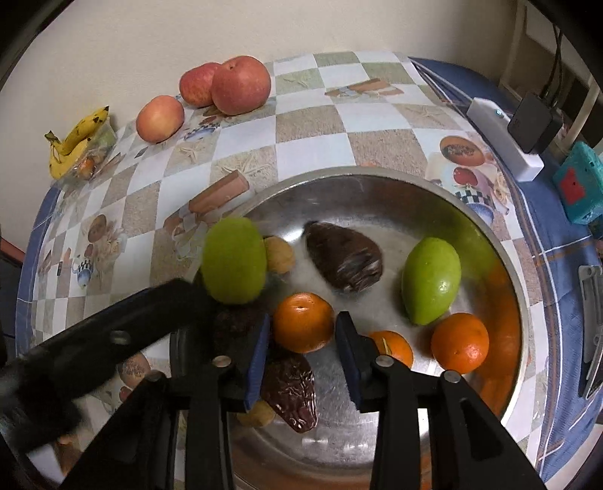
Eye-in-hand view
Q1. dist the surface at 266,88 to the surface at 162,233?
A1. distance from the surface at 266,88 to the surface at 162,233 is roughly 0.200 m

Q2. How far into the scene is the surface at 311,344, counting from the camera?
A2. From the lens, the surface at 311,344 is about 0.123 m away.

Q3. Could you check which is nearer to the camera, the surface at 303,346 or the surface at 115,281?
A3. From the camera's viewpoint, the closer of the surface at 303,346 and the surface at 115,281 is the surface at 303,346.

Q4. Kindly provide the distance between the surface at 303,346 and the surface at 311,344.
A4. As the crow flies, the surface at 303,346 to the surface at 311,344 is 0.005 m.

